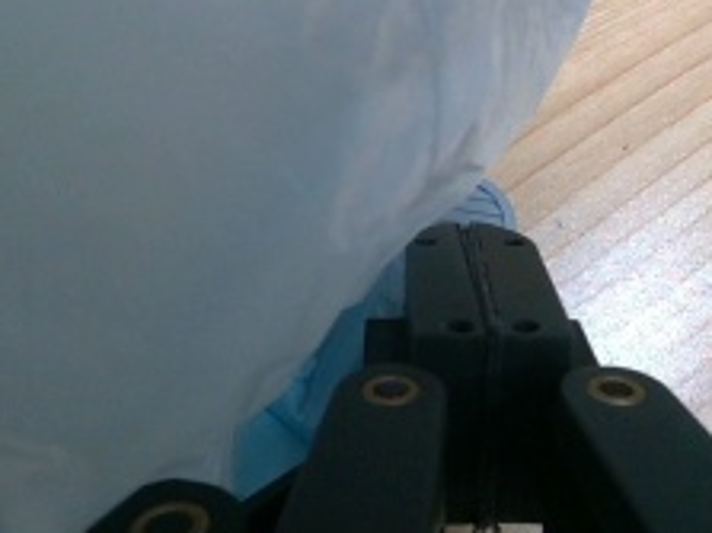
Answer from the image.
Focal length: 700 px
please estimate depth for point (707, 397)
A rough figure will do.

Roughly 5 in from the viewpoint.

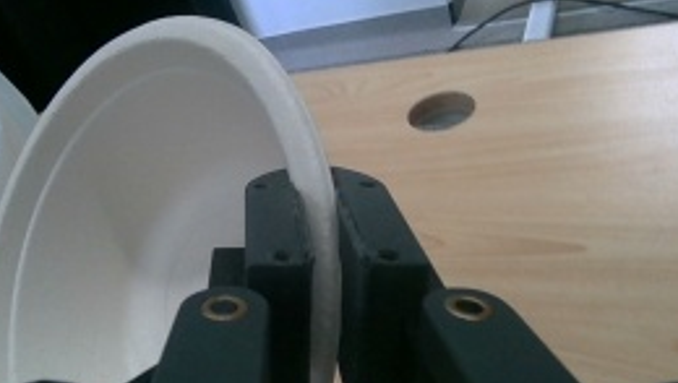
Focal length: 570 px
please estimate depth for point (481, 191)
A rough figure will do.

Roughly 14 in from the viewpoint.

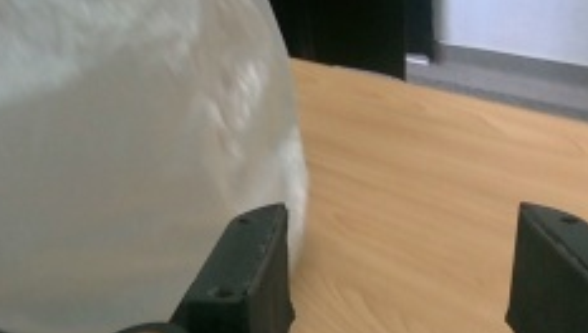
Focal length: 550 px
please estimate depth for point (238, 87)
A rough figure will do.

Roughly 11 in from the viewpoint.

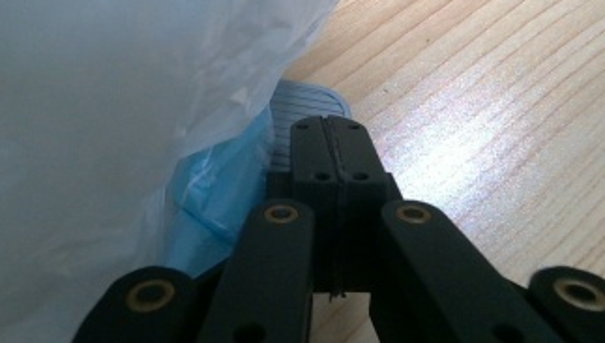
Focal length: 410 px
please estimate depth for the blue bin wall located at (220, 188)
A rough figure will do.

Roughly 4 in from the viewpoint.

